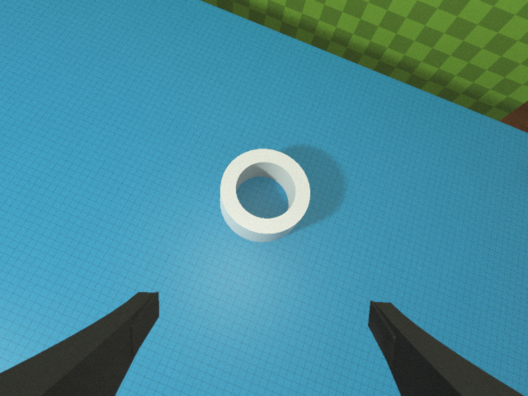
In the wrist camera view, aligning the jaws with the roll of tape @ <273, 171> takes a move of 0.3 in right and 1.0 in up.
The side offset from the fingertips to point <100, 118> works out to 9.4 in left.
Depth-wise, along the approach, the roll of tape @ <273, 171> lies in front of the fingers by 13.4 in.
For the arm to point straight at point <100, 118>, its up/down shift in the gripper's own frame is 3.8 in up.
The distance from the fingertips to point <74, 223> is 15.1 in.
